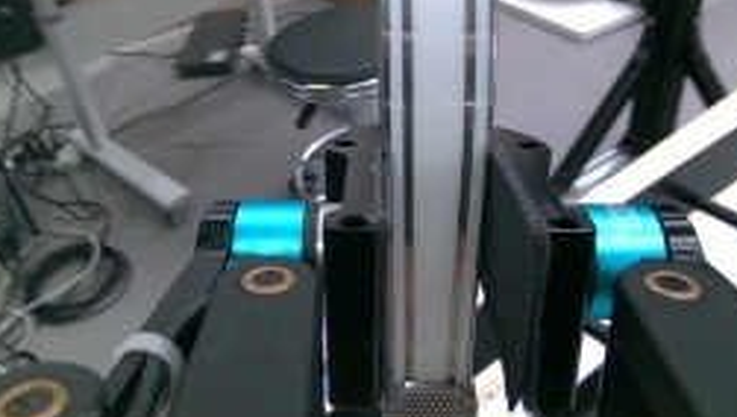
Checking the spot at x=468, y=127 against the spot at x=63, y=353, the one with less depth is the spot at x=468, y=127.
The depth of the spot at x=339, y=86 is 105.2 cm.
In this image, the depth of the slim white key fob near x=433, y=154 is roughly 9.0 cm.
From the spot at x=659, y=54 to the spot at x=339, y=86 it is 71.5 cm.
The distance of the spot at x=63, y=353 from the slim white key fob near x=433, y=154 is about 131.8 cm.
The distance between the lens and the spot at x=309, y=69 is 107.7 cm.
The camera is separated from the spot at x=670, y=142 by 55.7 cm.
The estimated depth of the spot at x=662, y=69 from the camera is 132.5 cm.
